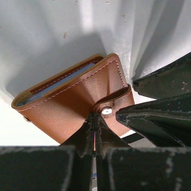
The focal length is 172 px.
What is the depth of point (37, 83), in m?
0.122
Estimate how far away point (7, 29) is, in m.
0.092
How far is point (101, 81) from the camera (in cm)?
12.6
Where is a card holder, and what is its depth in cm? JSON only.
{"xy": [75, 101], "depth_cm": 12.8}
